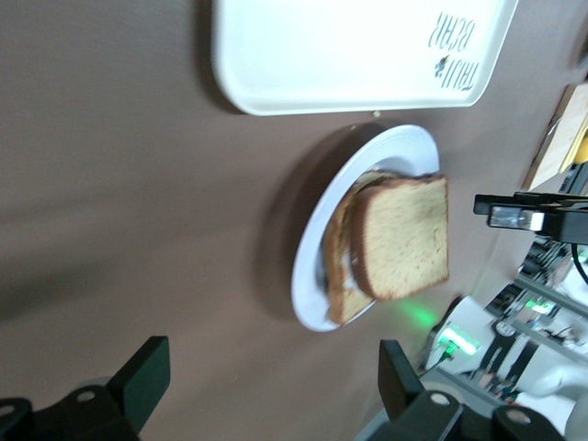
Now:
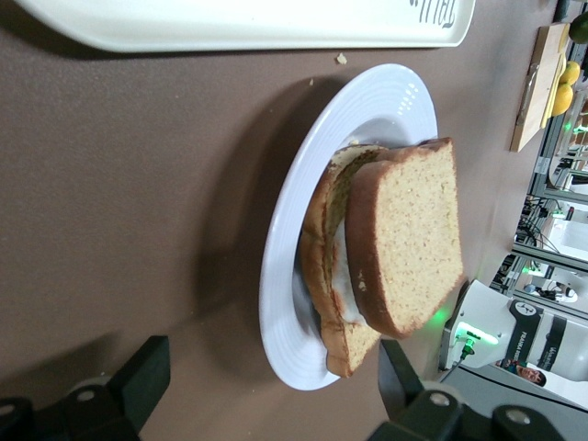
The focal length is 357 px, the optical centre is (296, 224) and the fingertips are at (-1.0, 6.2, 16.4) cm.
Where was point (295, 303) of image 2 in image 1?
[315, 269]
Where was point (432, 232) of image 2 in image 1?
[415, 238]
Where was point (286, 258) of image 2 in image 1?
[315, 239]
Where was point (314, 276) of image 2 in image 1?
[330, 253]
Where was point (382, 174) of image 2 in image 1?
[377, 193]
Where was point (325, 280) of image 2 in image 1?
[336, 257]
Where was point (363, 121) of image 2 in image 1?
[383, 158]
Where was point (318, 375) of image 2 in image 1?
[321, 319]
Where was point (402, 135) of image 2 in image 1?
[410, 169]
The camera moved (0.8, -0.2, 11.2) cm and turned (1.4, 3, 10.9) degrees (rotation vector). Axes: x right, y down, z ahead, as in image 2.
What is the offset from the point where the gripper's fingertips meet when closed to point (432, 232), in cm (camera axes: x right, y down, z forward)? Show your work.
Match in image 1: (415, 238)
Lens distortion: small
With the camera's turn undone = (415, 238) rotated by (-1.4, -3, -10.9) degrees = (396, 226)
Disparity in x = 396 - 432 = -36 px
Pixels from centre = 396 - 296 = 100 px
Depth = (focal length · move right - pixels from centre · move ahead) / disparity = (357 · 0.8 - 100 · 11.2) / (-36) = (285.6 - 1120) / (-36) = -834.4 / (-36) = 23.2 cm
Right of the camera = (x - centre x) · depth / focal length = (432 - 296) · 23.2 / 357 = 8.8 cm
Down from the camera = (y - centre y) · depth / focal length = (232 - 224) · 23.2 / 357 = 0.5 cm
From the fingertips = (right, down, depth) - fingertips = (8.8, 0.5, 23.2) - (-1.0, 6.2, 16.4) = (9.8, -5.7, 6.8) cm
Between the fingers? no
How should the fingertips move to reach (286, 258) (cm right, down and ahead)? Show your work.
Match in image 1: (315, 239)
Lens distortion: small
With the camera's turn undone = (315, 239) rotated by (-1.4, -3, -10.9) degrees = (300, 246)
Disparity in x = 300 - 286 = 14 px
Pixels from centre = 300 - 296 = 4 px
Depth = (focal length · move right - pixels from centre · move ahead) / disparity = (357 · 0.8 - 4 · 11.2) / 14 = (285.6 - 44.8) / 14 = 240.8 / 14 = 17.2 cm
Right of the camera = (x - centre x) · depth / focal length = (286 - 296) · 17.2 / 357 = -0.5 cm
Down from the camera = (y - centre y) · depth / focal length = (258 - 224) · 17.2 / 357 = 1.6 cm
From the fingertips = (right, down, depth) - fingertips = (-0.5, 1.6, 17.2) - (-1.0, 6.2, 16.4) = (0.5, -4.6, 0.8) cm
Between the fingers? no
